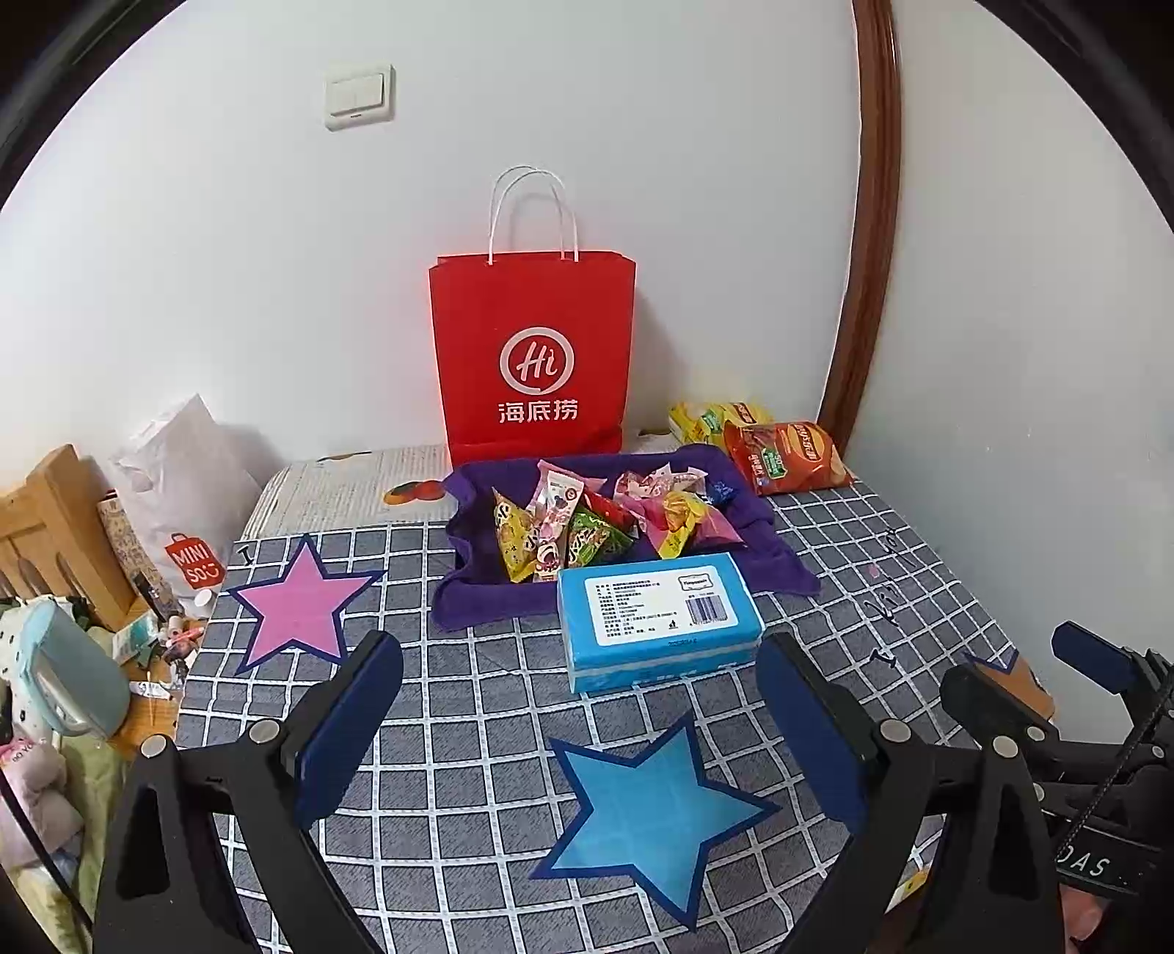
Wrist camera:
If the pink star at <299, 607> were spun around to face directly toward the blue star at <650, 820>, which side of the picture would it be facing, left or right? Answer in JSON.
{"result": "right"}
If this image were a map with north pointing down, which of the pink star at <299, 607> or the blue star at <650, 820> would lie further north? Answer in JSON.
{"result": "the blue star"}
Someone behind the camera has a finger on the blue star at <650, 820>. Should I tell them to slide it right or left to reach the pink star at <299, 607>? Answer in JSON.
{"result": "left"}
